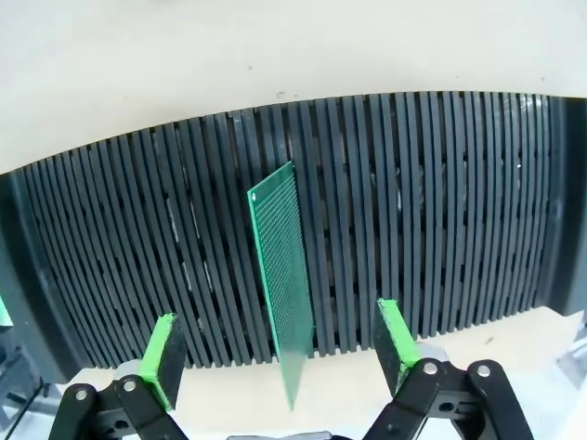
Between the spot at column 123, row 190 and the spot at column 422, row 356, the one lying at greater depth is the spot at column 123, row 190.
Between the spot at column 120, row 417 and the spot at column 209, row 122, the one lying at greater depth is the spot at column 209, row 122.
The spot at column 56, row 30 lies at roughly 7 inches from the camera.
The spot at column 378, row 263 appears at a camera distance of 9 inches.
